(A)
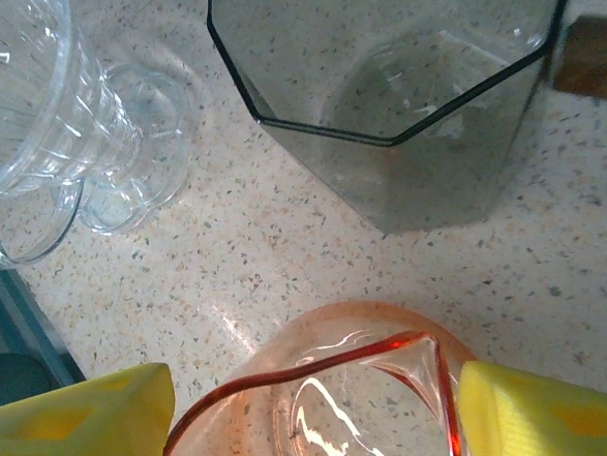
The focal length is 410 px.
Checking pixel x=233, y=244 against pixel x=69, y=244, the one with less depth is pixel x=233, y=244.
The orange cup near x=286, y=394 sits 17.5 centimetres from the camera.
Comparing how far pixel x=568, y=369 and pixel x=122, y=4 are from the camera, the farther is pixel x=122, y=4.
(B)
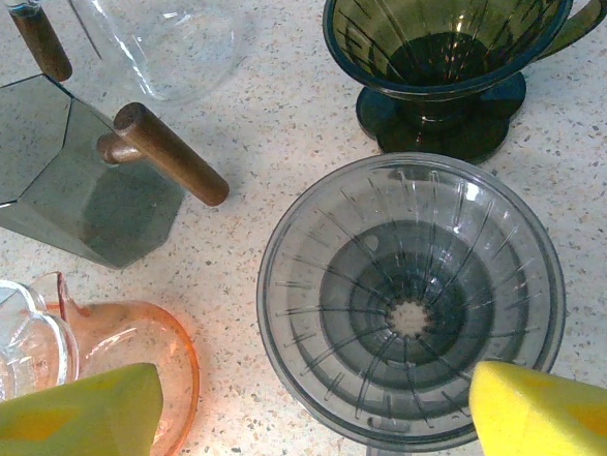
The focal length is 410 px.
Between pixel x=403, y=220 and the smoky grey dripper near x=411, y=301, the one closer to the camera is pixel x=403, y=220.
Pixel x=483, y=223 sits 14.8 centimetres from the camera.
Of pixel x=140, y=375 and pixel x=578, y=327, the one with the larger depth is pixel x=578, y=327.
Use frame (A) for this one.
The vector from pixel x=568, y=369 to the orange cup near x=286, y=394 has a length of 10.9 centimetres.
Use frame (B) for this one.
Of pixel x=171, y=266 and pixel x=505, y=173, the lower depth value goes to pixel x=505, y=173.
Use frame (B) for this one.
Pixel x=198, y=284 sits 25.9 centimetres from the camera.
